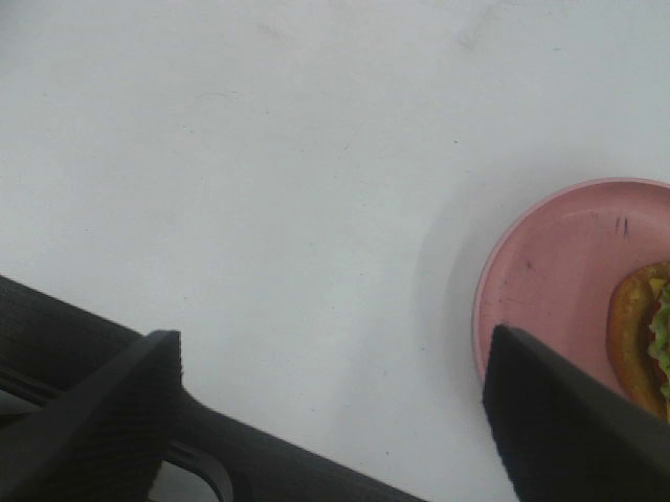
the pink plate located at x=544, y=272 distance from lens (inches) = 13.7
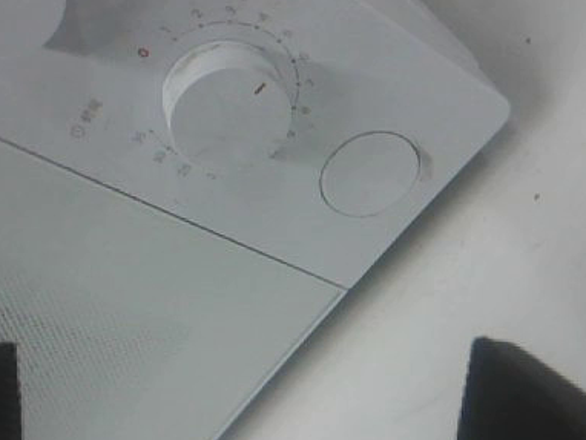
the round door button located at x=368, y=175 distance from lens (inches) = 10.5
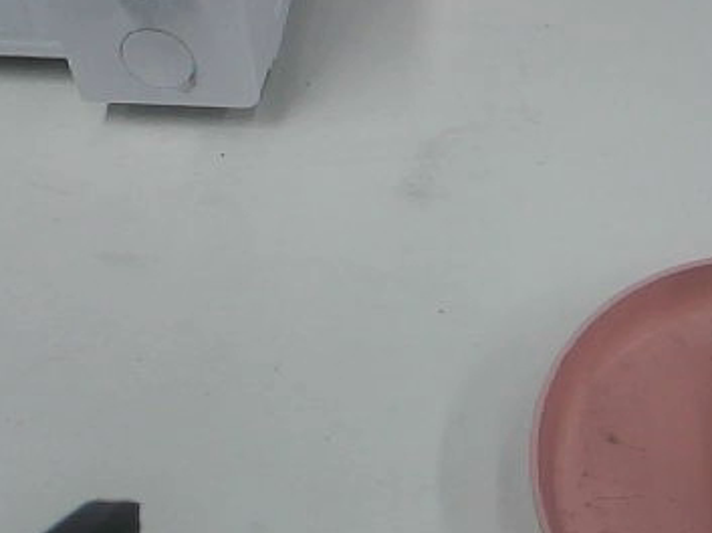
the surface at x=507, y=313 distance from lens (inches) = 17.8
